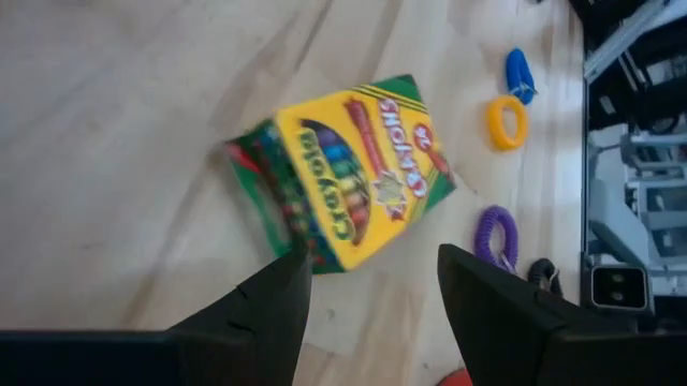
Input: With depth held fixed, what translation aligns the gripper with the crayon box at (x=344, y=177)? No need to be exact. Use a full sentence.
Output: Before approaching the crayon box, the arm must first move 1 centimetre to the left and 1 centimetre up.
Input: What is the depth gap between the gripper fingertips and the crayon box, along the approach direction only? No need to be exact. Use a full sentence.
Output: In the gripper's forward direction, the gap from the tips to the crayon box measures 5 centimetres.
